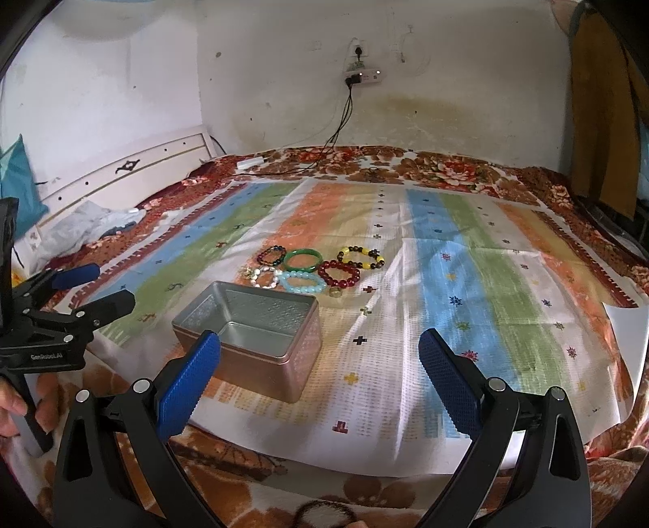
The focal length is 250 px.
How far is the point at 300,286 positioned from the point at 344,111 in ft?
3.309

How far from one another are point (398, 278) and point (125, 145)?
1.248 meters

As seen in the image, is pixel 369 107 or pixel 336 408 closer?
pixel 336 408

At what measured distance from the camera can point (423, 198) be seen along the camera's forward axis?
726 mm

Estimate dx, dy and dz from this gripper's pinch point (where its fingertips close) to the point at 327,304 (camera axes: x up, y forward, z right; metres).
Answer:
(-0.018, 0.220, 0.005)

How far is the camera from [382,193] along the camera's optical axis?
765mm

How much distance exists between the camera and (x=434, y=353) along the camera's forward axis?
0.314 ft

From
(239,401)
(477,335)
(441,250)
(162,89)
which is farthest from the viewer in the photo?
(162,89)

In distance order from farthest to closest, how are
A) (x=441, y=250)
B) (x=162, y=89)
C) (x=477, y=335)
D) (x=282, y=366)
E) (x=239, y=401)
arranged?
(x=162, y=89) > (x=441, y=250) > (x=477, y=335) > (x=239, y=401) > (x=282, y=366)

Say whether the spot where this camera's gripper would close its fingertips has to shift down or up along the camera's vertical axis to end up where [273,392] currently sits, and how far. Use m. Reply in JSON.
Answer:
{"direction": "down", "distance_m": 0.084}

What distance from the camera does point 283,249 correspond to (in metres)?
0.489

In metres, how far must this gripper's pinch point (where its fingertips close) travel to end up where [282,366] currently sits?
0.083

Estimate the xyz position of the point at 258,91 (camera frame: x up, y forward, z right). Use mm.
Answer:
(937, 1069, -351)

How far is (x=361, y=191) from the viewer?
2.541 feet

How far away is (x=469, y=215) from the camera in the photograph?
0.617 m

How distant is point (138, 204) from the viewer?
2.719 feet

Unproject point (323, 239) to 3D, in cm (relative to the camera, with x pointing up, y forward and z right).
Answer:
(5.5, 51.7, 0.0)

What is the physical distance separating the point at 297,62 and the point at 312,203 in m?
0.863

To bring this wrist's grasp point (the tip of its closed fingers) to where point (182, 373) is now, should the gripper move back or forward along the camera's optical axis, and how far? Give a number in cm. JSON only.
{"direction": "back", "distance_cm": 5.7}

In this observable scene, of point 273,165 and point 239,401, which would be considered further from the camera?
point 273,165

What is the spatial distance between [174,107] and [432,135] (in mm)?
1363

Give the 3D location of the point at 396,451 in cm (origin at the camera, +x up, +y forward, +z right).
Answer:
(-16.0, 16.6, 6.3)

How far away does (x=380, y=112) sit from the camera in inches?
38.91

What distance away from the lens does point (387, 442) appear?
17.5 cm

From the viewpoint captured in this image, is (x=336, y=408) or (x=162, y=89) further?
(x=162, y=89)

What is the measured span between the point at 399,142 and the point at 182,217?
0.983m

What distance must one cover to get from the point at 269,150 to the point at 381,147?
60.8cm
